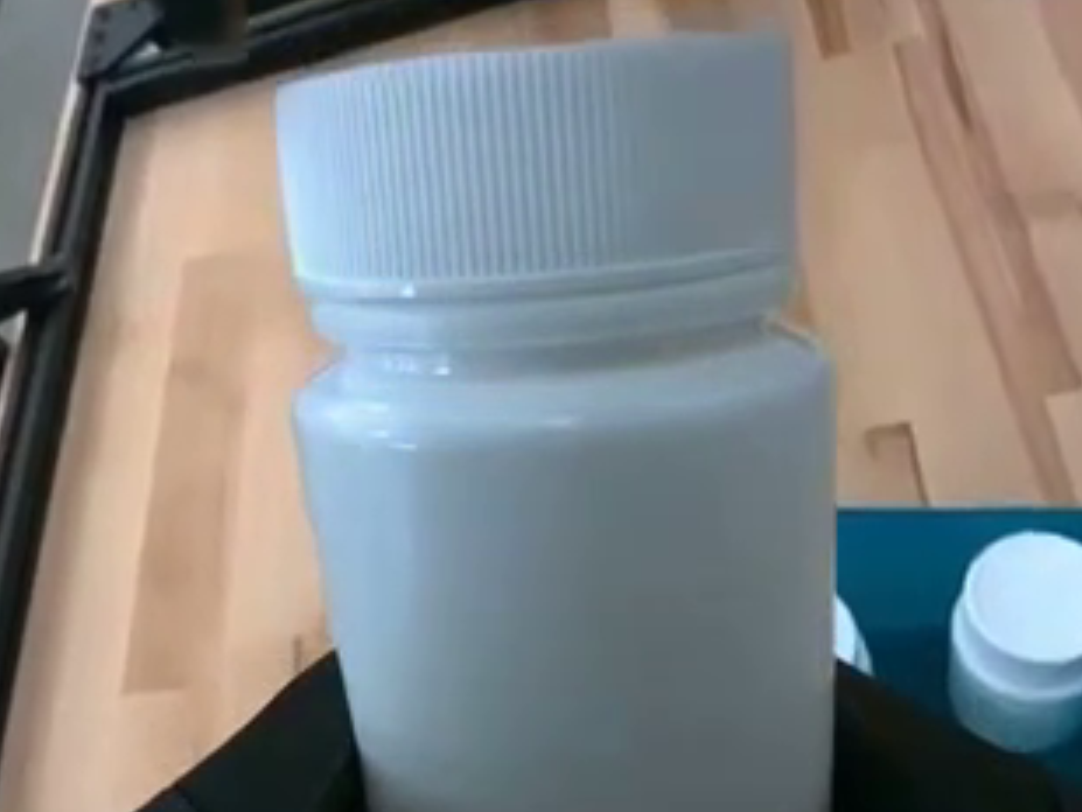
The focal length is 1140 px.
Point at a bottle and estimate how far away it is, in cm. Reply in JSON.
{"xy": [562, 418], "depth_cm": 6.7}
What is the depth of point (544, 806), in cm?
7.4
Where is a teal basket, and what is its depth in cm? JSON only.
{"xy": [905, 544], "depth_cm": 33.2}
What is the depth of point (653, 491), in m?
0.07
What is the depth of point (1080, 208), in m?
0.41
